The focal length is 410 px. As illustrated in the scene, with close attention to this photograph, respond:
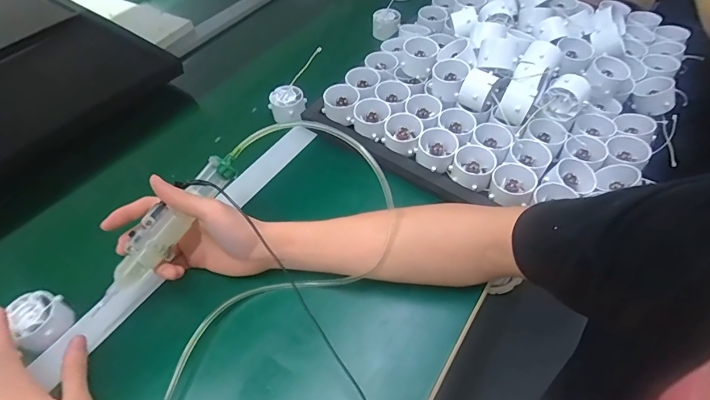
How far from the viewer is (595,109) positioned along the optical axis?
547 mm

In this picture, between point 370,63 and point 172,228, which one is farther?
point 370,63

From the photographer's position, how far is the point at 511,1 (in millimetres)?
637

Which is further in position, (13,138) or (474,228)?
(13,138)

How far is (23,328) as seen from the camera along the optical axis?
39.9 centimetres

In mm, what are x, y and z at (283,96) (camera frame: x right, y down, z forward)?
(-107, -154, 607)

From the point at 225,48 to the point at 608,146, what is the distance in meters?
1.049

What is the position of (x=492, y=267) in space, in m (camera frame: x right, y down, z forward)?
(0.138, 0.068, 0.410)

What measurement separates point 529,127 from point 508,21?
184 mm

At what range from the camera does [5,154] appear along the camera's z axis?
0.543 metres

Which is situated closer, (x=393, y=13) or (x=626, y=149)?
(x=626, y=149)

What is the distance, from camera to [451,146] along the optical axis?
0.529 meters

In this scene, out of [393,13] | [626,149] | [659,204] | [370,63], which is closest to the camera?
[659,204]

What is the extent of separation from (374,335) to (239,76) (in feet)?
3.394

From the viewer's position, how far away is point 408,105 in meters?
0.573

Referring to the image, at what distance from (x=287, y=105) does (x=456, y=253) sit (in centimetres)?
33.1

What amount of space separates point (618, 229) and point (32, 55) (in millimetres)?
845

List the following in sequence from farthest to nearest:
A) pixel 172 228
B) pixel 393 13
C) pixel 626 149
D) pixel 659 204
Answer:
pixel 393 13 > pixel 626 149 > pixel 172 228 > pixel 659 204

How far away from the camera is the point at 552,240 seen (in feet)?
1.111

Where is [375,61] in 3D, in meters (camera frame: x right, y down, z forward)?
(0.031, -0.211, 0.617)

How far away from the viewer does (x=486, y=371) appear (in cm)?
57.5

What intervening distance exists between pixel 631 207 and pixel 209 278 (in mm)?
400

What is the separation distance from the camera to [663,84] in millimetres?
577
